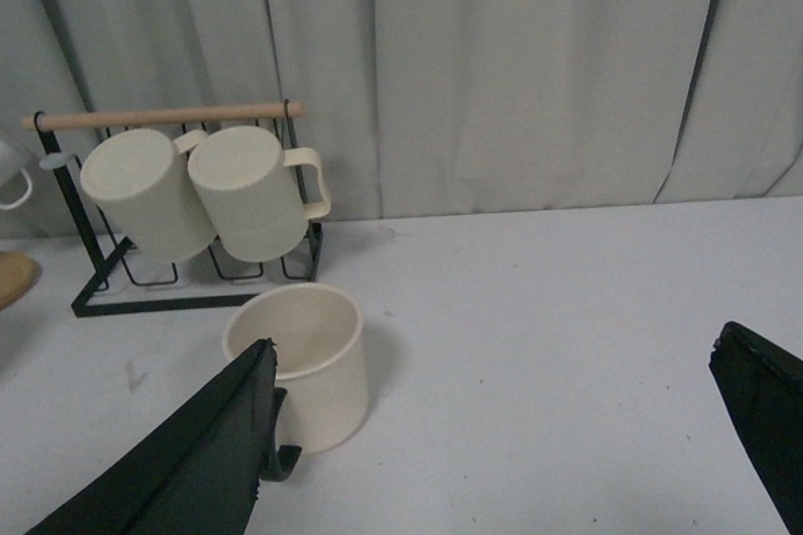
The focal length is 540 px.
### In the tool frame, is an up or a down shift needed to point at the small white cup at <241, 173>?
Down

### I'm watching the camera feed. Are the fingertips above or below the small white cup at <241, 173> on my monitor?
Below

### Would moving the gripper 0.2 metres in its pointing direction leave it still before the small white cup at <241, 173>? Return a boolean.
True

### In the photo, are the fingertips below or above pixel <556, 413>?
Above

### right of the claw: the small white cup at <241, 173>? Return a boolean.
False

